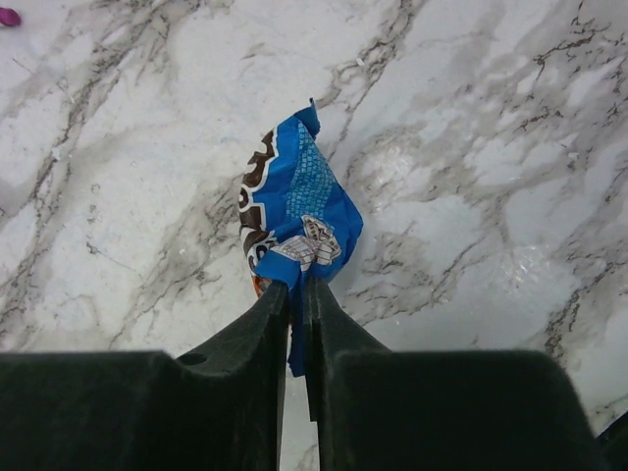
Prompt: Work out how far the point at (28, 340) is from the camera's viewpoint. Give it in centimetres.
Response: Around 22.9 cm.

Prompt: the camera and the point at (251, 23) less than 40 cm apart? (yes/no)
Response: Yes

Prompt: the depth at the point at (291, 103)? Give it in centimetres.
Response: 21.0 cm or so.

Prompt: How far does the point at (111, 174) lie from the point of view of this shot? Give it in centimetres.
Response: Around 22.7 cm.

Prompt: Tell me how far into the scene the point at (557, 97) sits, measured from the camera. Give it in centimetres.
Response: 18.5 cm, roughly.

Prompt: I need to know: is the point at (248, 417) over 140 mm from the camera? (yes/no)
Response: No

